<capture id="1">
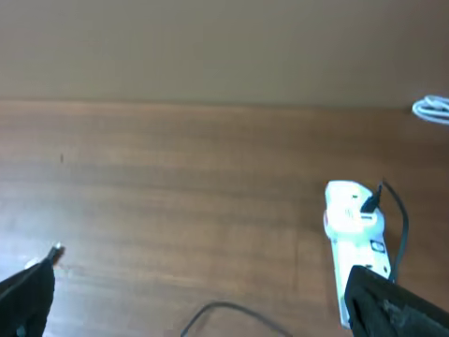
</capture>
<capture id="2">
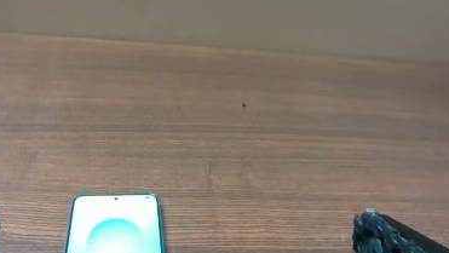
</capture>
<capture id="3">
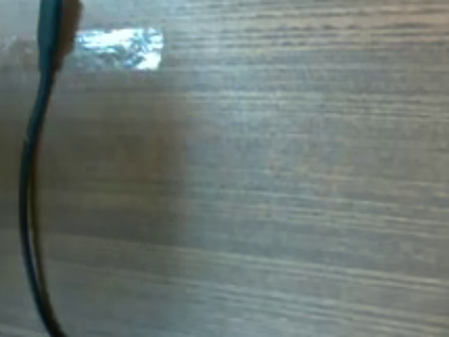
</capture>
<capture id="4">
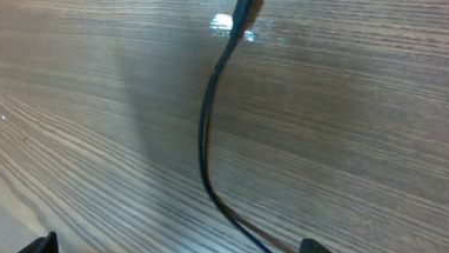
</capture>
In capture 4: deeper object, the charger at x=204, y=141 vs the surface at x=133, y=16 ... the surface at x=133, y=16
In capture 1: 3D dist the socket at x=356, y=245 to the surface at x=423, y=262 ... 9.7 centimetres
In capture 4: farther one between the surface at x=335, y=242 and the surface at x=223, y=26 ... the surface at x=223, y=26
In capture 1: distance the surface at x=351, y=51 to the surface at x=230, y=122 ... 24.7 centimetres
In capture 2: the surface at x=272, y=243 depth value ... 32.1 centimetres
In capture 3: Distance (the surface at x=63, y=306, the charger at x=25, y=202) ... 5.1 centimetres
